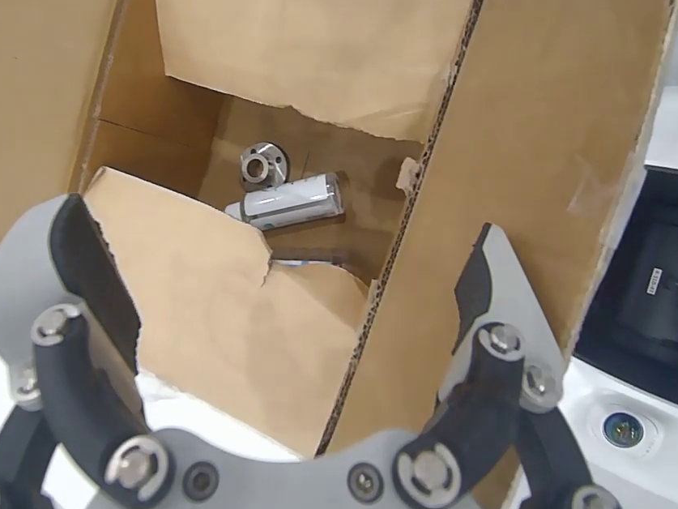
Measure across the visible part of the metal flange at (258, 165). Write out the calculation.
Real span ≈ 5.0 cm
Edges: (240, 169), (288, 160)
Apparent span = √((288 − 240)² + (169 − 160)²) = 49 px
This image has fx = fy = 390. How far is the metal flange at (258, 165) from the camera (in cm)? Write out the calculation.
Depth = focal length × real span ÷ apparent span = 390 × 5.0 ÷ 49 = 39.8 cm
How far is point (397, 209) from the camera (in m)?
0.36
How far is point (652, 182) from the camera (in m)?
0.54
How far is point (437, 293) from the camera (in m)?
0.16
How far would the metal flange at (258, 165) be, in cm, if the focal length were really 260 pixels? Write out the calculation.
Depth = focal length × real span ÷ apparent span = 260 × 5.0 ÷ 49 = 26.5 cm
